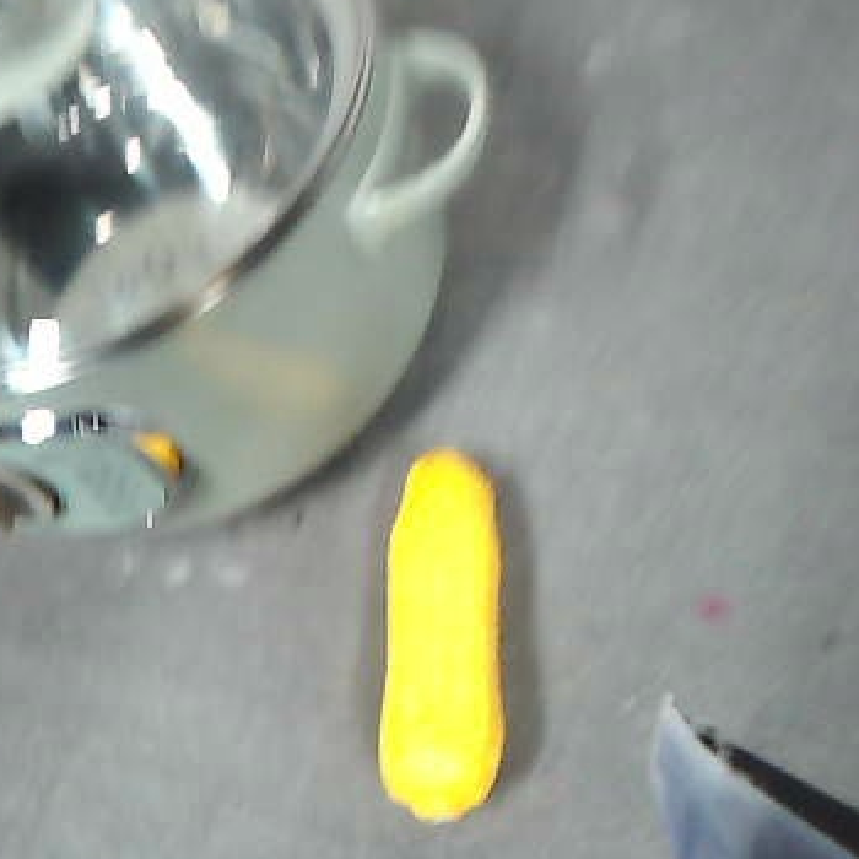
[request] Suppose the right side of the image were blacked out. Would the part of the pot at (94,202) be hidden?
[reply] no
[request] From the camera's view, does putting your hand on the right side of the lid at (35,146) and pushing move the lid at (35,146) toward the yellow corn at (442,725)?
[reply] no
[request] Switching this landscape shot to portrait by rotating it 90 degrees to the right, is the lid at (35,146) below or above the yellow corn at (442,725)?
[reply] above
